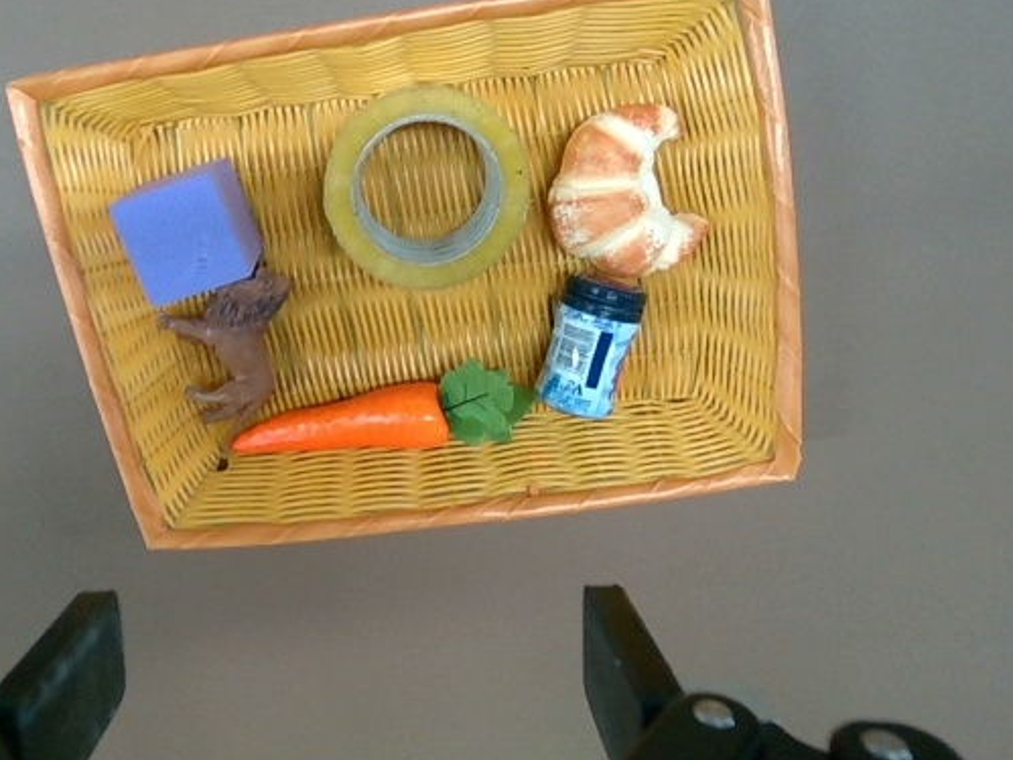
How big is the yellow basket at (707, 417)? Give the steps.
Actual size: about 39.2 cm
Endpoints: (73, 326), (795, 214)
Size in pixels = sqrt((795 - 73)^2 + (326 - 214)^2) = 731 px
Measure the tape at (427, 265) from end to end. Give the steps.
Actual size: about 11.0 cm
Endpoints: (323, 186), (528, 186)
Size in pixels = 528 - 323 = 205 px
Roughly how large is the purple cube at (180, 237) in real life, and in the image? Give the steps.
Actual size: about 7.3 cm
Endpoints: (128, 256), (250, 212)
Size in pixels = sqrt((250 - 128)^2 + (256 - 212)^2) = 130 px
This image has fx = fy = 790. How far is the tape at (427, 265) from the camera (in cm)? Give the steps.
Distance from the camera = focal length * actual size / size in pixels = 790 * 11.0 / 205 = 42.4 cm
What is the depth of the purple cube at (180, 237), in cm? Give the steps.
Distance from the camera = focal length * actual size / size in pixels = 790 * 7.3 / 130 = 44.4 cm
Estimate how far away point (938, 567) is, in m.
0.527
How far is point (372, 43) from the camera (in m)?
0.399
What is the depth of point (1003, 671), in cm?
54.5
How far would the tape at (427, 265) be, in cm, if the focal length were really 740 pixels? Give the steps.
Distance from the camera = focal length * actual size / size in pixels = 740 * 11.0 / 205 = 39.7 cm
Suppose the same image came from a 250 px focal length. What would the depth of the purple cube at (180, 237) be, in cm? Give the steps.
Distance from the camera = focal length * actual size / size in pixels = 250 * 7.3 / 130 = 14.0 cm
